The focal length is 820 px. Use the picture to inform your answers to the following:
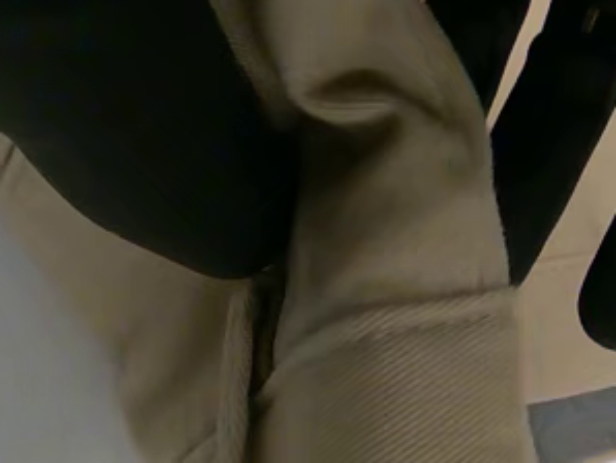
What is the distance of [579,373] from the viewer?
0.769 ft

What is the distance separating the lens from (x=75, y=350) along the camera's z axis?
183mm

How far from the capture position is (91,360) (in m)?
0.183

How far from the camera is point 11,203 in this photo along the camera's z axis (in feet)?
0.610

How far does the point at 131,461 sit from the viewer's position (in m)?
0.180

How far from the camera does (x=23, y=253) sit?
185 millimetres

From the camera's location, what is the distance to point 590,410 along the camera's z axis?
23.3 cm

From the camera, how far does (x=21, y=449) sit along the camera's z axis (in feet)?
0.564
